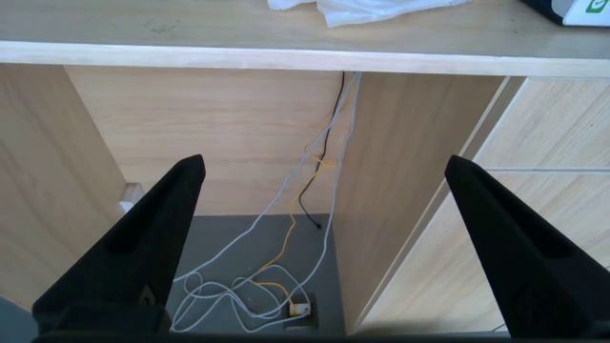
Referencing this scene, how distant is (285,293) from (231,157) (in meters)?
0.50

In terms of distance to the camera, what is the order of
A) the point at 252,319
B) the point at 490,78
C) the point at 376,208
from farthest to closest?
the point at 252,319 → the point at 376,208 → the point at 490,78

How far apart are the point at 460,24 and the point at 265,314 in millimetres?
1003

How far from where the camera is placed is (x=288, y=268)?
3.805 feet

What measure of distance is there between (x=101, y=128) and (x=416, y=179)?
888 mm

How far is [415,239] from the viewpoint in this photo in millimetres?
528

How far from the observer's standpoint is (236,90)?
86.4 centimetres

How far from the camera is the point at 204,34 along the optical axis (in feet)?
0.85

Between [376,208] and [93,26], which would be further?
[376,208]

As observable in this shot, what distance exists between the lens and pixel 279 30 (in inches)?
10.94

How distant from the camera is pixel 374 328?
889 mm

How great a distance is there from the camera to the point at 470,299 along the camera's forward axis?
29.65 inches

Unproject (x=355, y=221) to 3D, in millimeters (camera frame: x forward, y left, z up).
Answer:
(905, -134, -124)

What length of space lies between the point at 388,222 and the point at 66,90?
842mm

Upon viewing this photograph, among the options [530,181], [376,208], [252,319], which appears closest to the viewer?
[530,181]

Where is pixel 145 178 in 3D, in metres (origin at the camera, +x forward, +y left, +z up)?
(1.095, 0.559, -0.003)

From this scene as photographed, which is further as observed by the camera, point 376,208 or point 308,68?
point 376,208

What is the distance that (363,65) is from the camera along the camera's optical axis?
26.0 cm

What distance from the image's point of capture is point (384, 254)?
675mm

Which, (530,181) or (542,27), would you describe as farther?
(530,181)

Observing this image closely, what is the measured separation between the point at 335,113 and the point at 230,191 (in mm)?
505

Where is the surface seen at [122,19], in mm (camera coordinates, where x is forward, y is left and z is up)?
(283, 165, 141)

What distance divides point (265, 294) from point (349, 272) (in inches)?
12.32
